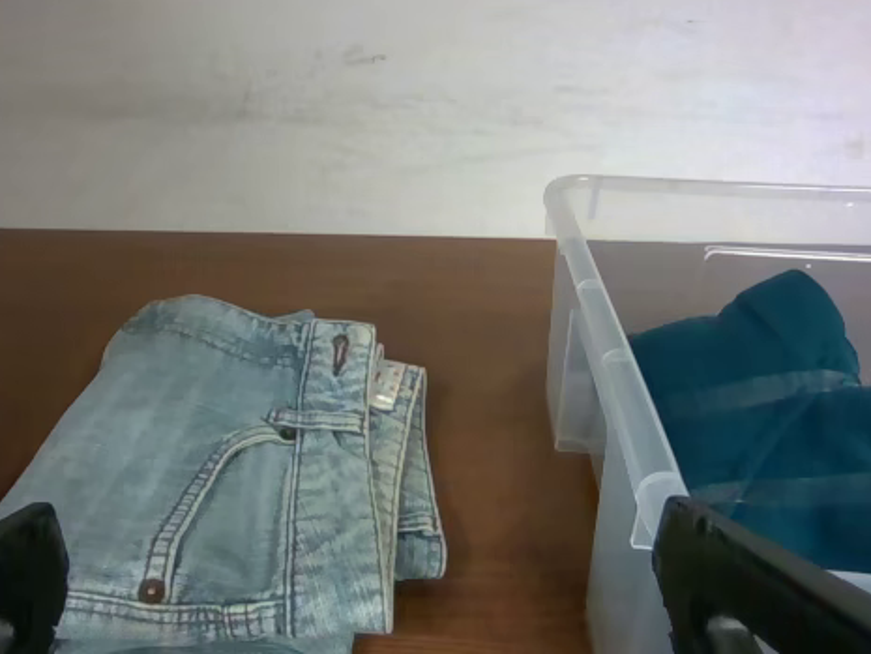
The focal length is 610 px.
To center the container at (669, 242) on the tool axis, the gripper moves 180 mm right and 45 mm down.
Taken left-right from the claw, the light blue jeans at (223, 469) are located 69 mm left.
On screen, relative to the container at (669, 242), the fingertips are lower.
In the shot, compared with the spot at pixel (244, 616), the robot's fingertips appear higher.
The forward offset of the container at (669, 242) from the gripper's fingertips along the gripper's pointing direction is 272 mm.
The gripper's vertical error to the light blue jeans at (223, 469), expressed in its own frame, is 125 mm down.
